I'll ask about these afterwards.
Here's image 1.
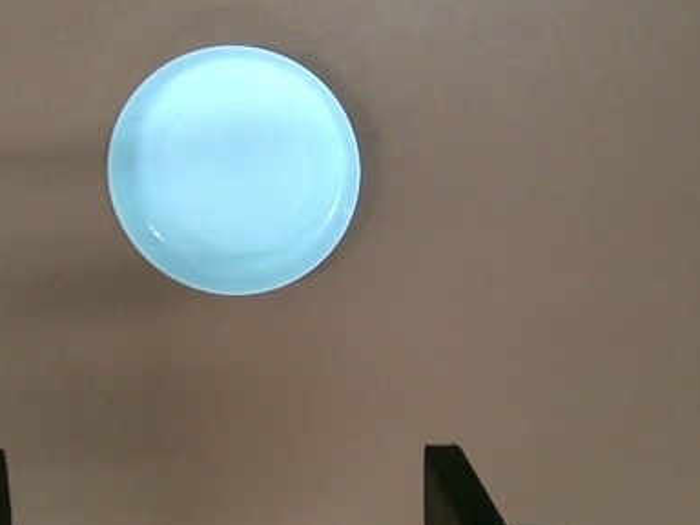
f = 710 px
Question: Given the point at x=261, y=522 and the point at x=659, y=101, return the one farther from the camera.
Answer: point at x=261, y=522

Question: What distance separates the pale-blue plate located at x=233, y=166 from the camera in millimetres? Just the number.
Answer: 513

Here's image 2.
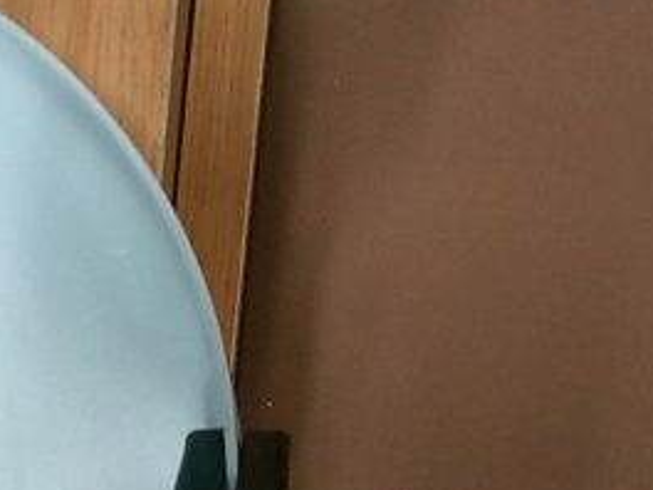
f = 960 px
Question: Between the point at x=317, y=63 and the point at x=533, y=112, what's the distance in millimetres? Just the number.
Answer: 73

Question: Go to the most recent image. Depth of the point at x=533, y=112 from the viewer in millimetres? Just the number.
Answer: 314

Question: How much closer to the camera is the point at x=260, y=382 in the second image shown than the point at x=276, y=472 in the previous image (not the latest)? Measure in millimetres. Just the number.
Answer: 257

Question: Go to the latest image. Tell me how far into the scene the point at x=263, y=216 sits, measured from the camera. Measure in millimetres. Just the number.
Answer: 325

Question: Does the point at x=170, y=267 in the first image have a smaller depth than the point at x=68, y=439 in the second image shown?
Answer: no

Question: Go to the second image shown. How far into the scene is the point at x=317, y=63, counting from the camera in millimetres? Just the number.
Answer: 313

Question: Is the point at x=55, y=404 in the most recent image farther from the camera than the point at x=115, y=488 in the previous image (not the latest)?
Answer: no

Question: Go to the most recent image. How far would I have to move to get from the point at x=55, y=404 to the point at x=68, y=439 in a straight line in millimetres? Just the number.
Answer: 6

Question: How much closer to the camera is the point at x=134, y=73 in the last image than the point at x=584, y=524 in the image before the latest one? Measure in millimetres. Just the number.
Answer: 465

